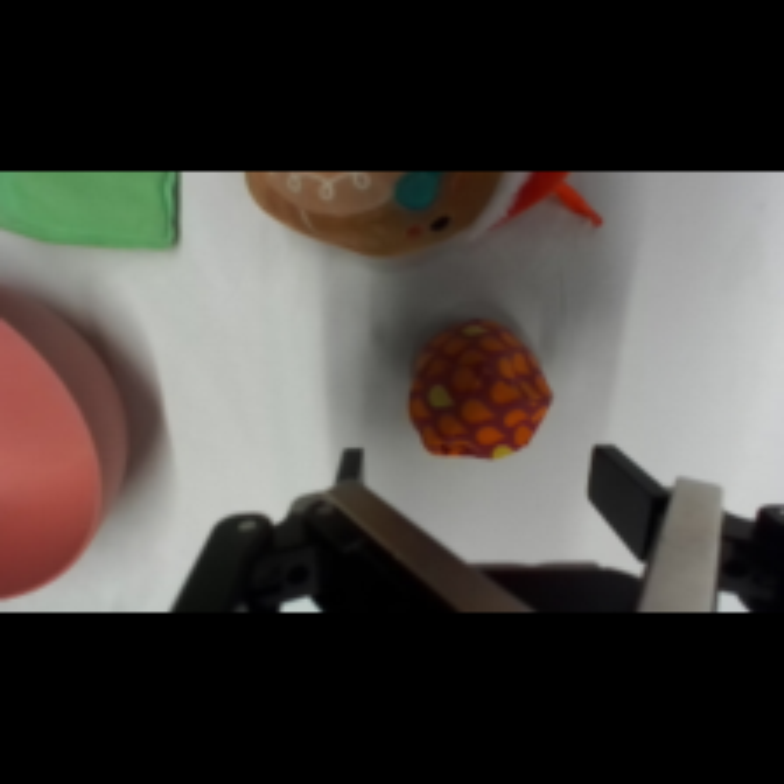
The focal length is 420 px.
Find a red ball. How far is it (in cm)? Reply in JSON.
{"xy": [481, 390], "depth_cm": 17.9}
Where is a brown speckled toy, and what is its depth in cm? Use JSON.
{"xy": [369, 208], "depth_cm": 14.6}
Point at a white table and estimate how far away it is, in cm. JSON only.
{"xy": [264, 351], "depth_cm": 23.2}
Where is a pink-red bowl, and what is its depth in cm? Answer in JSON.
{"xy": [43, 446], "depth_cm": 25.0}
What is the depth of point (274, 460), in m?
0.25
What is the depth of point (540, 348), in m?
0.23
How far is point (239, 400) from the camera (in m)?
0.24
